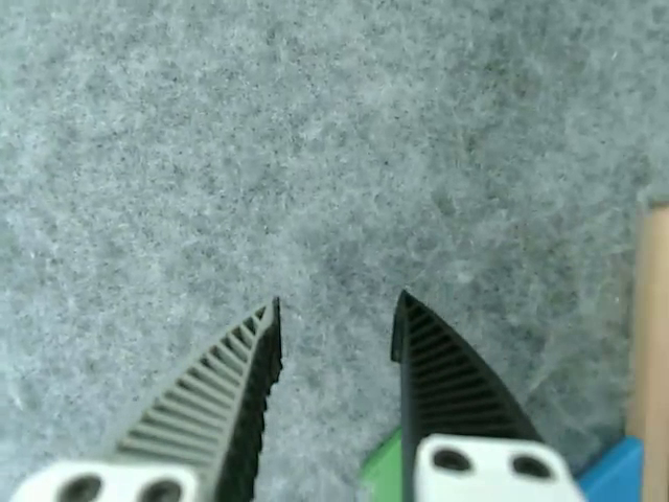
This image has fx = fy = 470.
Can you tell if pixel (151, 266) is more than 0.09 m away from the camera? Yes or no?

yes

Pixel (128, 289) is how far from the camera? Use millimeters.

155 mm.

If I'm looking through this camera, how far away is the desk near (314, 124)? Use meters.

The depth is 0.154 m.

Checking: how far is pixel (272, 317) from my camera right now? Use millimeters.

Estimated at 114 mm.

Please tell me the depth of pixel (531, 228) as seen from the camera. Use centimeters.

It's roughly 15.1 cm from the lens.

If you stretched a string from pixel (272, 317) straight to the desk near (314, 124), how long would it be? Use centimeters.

Just about 7.0 cm.

